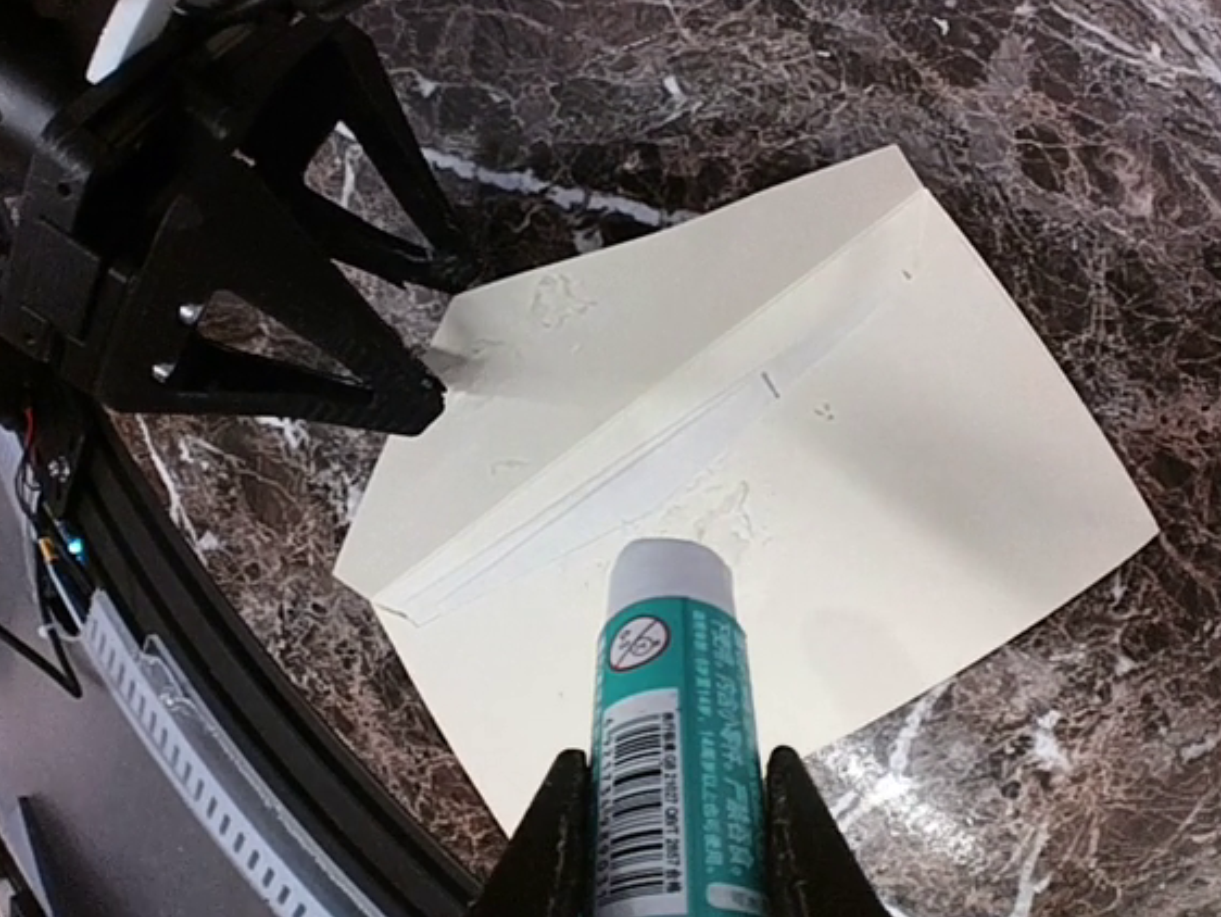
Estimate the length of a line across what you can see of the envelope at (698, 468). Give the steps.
Real size ≈ 15.5 cm
Edges: (571, 261), (856, 727)
Apparent size = sqrt((856 - 571)^2 + (727 - 261)^2) = 546 px
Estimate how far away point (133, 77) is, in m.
0.105
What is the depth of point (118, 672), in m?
0.296
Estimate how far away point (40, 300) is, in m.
0.109
